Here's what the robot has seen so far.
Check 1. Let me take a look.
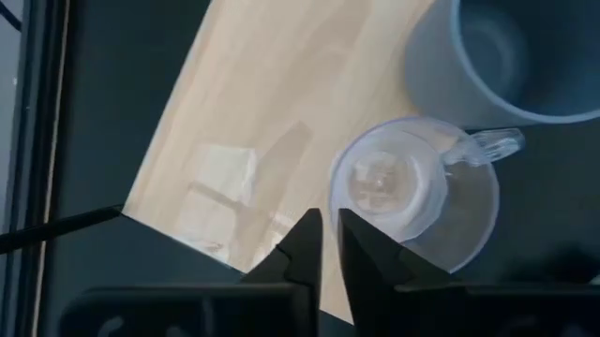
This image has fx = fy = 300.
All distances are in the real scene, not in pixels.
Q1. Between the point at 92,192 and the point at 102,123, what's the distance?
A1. about 58 millimeters

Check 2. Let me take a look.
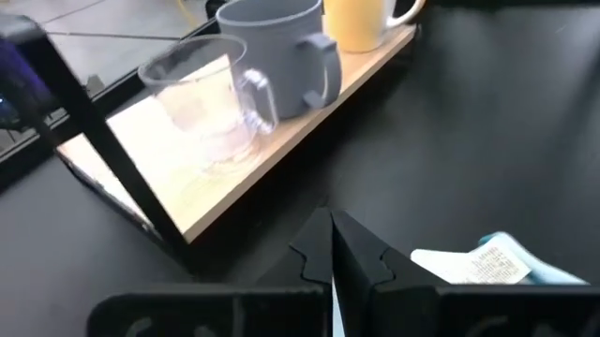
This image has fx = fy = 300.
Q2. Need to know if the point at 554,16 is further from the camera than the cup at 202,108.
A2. yes

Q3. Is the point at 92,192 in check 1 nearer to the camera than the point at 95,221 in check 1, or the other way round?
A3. the point at 95,221 in check 1

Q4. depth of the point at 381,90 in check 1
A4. about 214 millimeters

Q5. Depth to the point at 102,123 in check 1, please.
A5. about 249 millimeters

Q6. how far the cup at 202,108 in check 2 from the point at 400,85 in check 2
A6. about 287 millimeters

